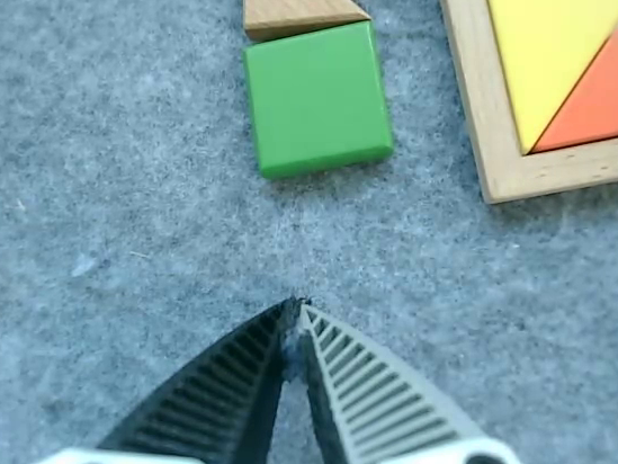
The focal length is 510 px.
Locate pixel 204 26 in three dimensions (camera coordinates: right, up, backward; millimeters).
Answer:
(-30, 58, -146)

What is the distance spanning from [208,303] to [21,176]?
0.07 m

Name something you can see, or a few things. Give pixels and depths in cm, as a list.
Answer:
- green wooden square (318,97): 12.9 cm
- grey desk (103,211): 14.5 cm

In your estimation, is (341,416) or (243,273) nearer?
(341,416)

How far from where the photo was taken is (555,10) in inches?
4.68

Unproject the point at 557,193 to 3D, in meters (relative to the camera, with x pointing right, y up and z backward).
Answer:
(0.062, 0.010, -0.125)

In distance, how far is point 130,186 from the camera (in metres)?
0.14

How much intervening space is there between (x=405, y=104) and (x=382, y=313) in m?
0.06

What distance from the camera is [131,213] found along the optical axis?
144mm

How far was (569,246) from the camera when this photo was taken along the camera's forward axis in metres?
0.12

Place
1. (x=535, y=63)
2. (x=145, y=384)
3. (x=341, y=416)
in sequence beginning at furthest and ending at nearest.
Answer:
(x=145, y=384), (x=535, y=63), (x=341, y=416)

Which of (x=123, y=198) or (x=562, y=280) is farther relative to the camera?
(x=123, y=198)

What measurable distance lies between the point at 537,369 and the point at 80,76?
5.81 inches

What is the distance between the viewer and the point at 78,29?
0.15 meters

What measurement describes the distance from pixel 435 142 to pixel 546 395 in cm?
6.8

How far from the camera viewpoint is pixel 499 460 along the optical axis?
74 mm

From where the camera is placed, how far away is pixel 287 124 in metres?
0.13

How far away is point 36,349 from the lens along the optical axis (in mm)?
144
